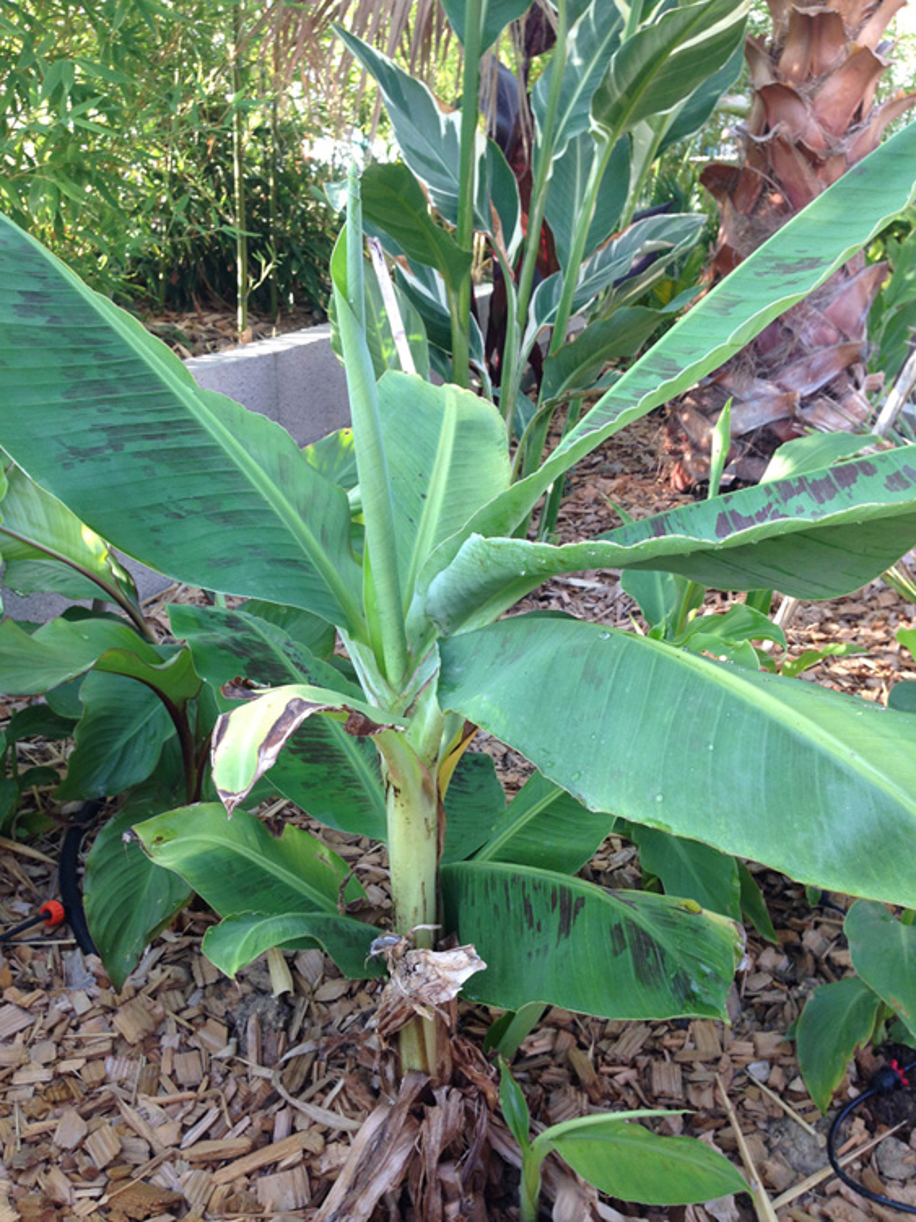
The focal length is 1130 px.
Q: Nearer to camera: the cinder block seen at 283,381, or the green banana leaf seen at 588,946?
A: The green banana leaf
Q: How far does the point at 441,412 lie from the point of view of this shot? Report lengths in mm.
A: 1027mm
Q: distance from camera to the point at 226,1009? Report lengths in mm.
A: 1154mm
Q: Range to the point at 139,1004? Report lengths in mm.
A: 1151mm
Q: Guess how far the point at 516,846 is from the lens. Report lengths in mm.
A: 1041mm
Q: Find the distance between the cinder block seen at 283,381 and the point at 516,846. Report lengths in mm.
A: 1331mm
